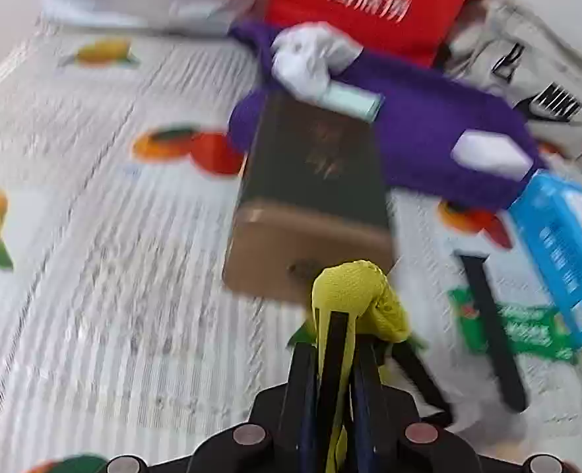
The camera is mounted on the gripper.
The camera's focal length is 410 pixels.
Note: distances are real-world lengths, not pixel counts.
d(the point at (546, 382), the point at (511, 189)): 18.3cm
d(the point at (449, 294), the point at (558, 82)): 42.8cm
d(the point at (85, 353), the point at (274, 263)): 10.4cm
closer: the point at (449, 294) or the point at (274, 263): The point at (274, 263)
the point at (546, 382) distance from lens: 23.3cm
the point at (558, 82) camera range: 46.2cm
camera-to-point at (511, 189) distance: 33.6cm
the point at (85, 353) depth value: 17.2cm
